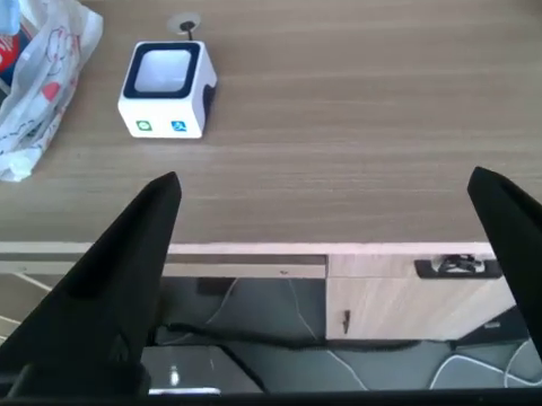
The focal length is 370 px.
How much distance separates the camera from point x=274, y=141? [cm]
Maybe 47.4 centimeters.
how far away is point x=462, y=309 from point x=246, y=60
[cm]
Estimated: 62.4 centimeters.
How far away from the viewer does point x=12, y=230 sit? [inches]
17.6 inches, roughly.
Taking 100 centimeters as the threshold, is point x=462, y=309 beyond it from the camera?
No
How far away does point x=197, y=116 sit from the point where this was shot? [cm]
I'd estimate 46.4 centimeters.
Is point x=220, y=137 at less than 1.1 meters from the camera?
Yes
